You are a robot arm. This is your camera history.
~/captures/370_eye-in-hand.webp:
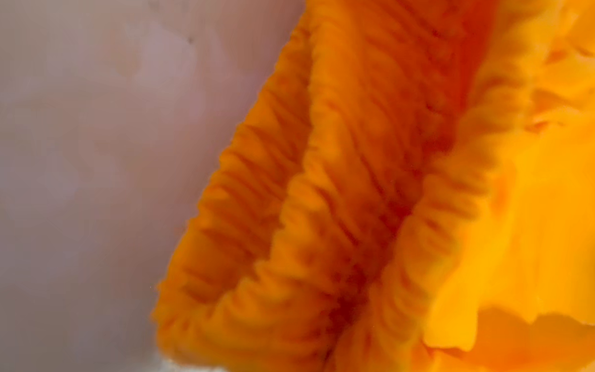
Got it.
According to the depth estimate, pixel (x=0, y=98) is 63 mm from the camera.
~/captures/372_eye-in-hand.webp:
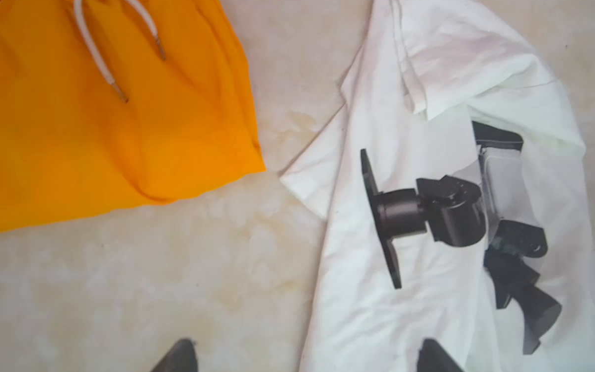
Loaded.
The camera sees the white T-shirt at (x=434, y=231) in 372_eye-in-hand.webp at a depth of 291 mm.
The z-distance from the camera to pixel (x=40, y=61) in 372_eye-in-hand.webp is 270 mm.
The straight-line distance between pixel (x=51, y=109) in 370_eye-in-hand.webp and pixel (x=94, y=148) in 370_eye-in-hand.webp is 10 mm.
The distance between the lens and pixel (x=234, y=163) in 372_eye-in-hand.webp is 290 mm.
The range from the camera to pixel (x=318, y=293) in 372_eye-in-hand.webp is 306 mm.
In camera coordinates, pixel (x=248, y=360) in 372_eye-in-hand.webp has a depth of 300 mm.
